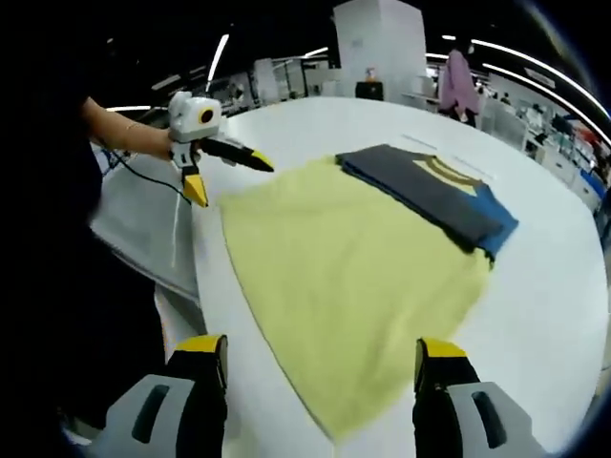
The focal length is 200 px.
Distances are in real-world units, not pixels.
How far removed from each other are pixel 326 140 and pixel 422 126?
1.329 ft

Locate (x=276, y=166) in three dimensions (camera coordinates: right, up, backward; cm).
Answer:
(-8.5, 16.8, -39.9)

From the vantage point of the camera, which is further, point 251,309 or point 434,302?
point 251,309

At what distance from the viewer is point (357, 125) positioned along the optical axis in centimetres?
58.2

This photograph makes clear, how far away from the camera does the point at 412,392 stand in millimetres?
113

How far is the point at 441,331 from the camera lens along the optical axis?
0.463ft

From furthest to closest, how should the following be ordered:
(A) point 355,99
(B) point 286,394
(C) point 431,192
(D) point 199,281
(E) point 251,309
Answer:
(A) point 355,99 → (C) point 431,192 → (D) point 199,281 → (E) point 251,309 → (B) point 286,394

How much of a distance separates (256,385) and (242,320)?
0.07m

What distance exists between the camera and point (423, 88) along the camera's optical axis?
170.2cm

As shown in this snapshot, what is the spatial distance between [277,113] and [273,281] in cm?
115.8

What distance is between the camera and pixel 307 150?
17.54 inches

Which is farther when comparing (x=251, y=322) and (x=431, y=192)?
(x=431, y=192)

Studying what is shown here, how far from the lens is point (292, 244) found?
0.23 metres

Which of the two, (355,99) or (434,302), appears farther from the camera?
(355,99)

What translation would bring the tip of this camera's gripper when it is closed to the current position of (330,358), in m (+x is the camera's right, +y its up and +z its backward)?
(0.000, -0.034, -0.016)

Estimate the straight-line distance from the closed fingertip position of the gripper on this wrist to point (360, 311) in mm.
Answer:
49

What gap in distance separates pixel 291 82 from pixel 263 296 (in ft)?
19.06

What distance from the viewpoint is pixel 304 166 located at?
367 millimetres

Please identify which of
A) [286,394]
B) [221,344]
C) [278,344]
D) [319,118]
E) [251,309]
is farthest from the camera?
[319,118]

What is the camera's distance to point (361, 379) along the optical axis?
0.419 feet

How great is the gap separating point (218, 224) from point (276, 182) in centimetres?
12.5

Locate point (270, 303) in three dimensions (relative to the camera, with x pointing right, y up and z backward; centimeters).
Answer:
(-4.4, -5.6, -18.5)

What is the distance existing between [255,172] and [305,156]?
115 mm

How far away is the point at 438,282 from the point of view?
173mm

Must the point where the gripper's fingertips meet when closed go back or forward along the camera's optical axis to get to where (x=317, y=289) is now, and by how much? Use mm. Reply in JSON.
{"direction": "forward", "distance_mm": 63}

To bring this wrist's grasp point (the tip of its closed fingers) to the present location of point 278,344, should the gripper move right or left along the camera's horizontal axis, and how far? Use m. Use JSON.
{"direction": "left", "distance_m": 0.044}

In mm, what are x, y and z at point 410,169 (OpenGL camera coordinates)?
(171, 140, -325)
